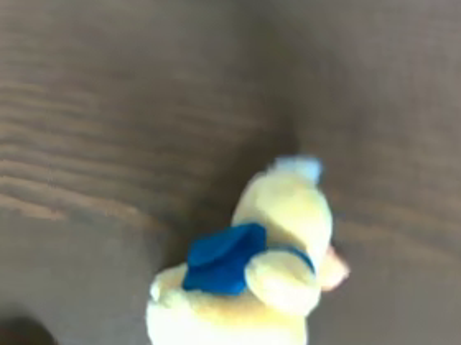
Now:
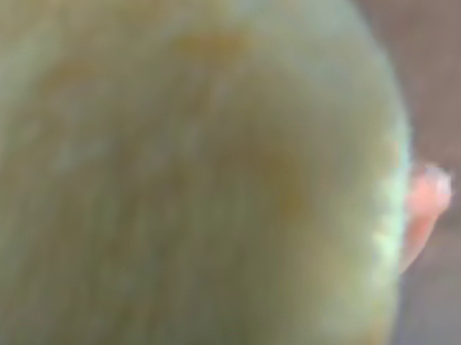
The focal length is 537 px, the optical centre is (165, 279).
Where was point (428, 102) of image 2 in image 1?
[447, 165]
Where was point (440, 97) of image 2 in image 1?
[455, 165]
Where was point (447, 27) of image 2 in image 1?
out of view
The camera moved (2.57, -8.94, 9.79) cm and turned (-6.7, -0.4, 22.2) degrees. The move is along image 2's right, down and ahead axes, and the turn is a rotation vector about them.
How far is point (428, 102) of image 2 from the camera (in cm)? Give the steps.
Match in image 1: (447, 165)
Lens distortion: small
Without the rotation = (447, 165) rotated by (6.7, 0.4, -22.2) degrees = (385, -7)
Parallax in y = -7 - 102 = -109 px
Pixels from centre = -7 - 279 = -286 px
Depth = (focal length × move down - pixels from centre × move ahead) / parallax = (537 × (-8.94) - (-286) × 9.79) / (-109) = (-4800.78 - (-2799.94)) / (-109) = -2000.84 / (-109) = 18.4 cm
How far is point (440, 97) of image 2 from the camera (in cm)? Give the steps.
Match in image 1: (455, 165)
Lens distortion: small
Without the rotation = (455, 165) rotated by (6.7, 0.4, -22.2) degrees = (393, -10)
Parallax in y = -10 - 97 = -107 px
Pixels from centre = -10 - 279 = -289 px
Depth = (focal length × move down - pixels from centre × move ahead) / parallax = (537 × (-8.94) - (-289) × 9.79) / (-107) = (-4800.78 - (-2829.31)) / (-107) = -1971.47 / (-107) = 18.4 cm
